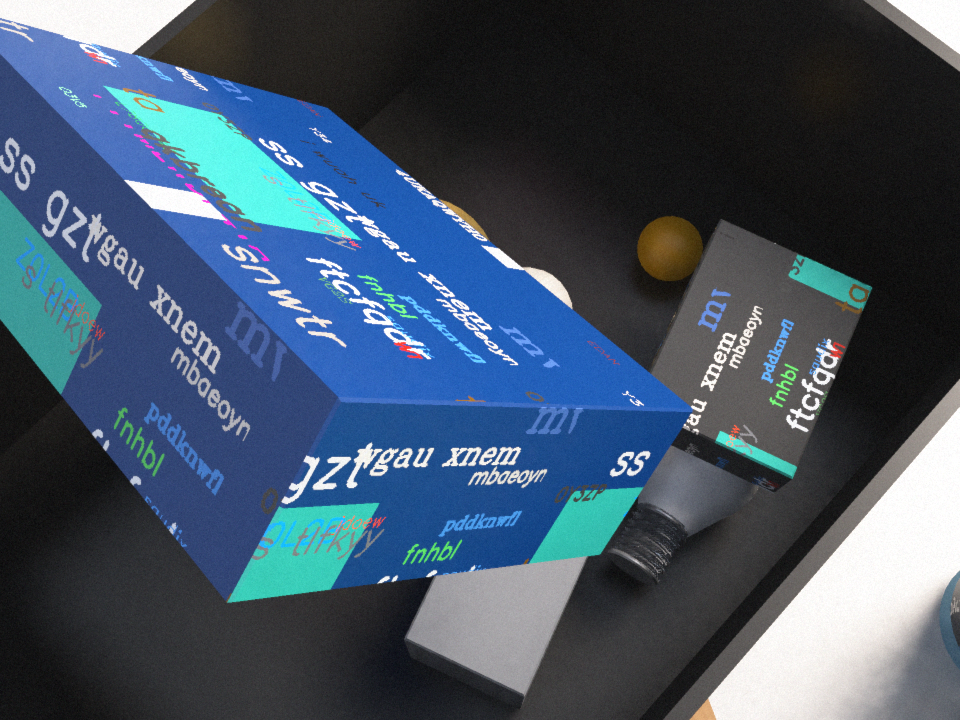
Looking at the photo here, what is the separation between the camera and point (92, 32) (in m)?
0.686

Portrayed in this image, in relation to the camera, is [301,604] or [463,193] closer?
[301,604]

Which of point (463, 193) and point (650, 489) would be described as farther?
point (463, 193)

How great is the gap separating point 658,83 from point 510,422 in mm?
346

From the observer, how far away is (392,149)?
65.9 centimetres

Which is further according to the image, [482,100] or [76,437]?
[482,100]

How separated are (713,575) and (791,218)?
0.593 feet

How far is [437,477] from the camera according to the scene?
33.6 cm

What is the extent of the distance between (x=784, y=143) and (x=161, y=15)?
32.5 cm

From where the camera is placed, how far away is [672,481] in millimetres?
557

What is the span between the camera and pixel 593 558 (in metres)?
0.591

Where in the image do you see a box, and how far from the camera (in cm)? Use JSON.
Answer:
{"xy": [756, 353], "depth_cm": 53.3}

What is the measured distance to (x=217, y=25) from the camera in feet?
1.651

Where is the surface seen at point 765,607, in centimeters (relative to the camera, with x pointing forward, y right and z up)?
(41.7, 9.0, -7.8)

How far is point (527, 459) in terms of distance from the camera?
36.2cm

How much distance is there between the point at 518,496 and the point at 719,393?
0.179 meters

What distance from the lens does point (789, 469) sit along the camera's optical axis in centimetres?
51.9

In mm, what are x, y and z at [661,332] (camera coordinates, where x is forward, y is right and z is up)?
(627, 86, 13)
